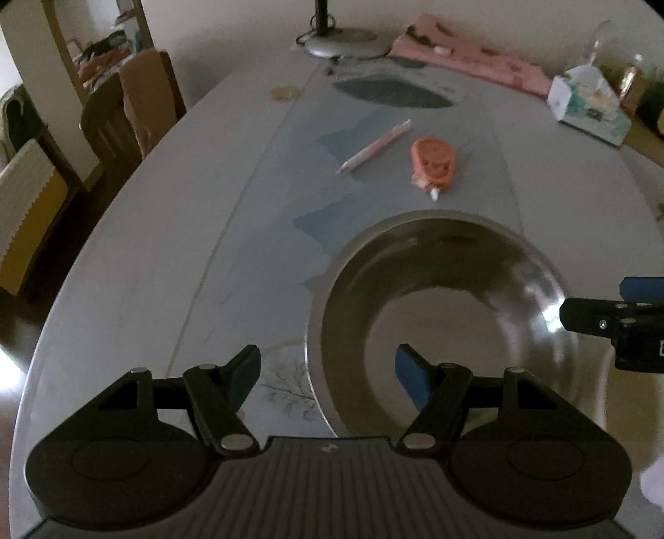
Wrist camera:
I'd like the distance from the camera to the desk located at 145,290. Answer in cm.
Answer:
approx. 25.9 cm
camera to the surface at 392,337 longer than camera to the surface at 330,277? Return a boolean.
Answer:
true
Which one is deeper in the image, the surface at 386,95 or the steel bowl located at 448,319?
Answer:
the surface at 386,95
